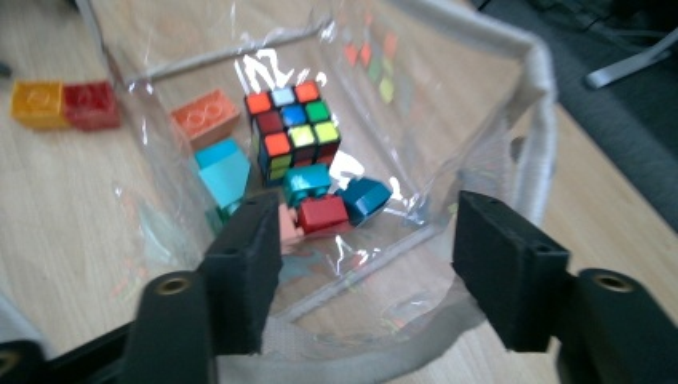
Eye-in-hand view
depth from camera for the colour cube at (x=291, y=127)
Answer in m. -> 0.248m.
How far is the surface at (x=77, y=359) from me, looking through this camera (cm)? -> 6.0cm.
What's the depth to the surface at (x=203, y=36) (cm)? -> 33.8cm.
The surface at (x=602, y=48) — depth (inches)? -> 60.5in.
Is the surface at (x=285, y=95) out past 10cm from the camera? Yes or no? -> Yes.
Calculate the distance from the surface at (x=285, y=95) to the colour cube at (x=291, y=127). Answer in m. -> 0.029m.
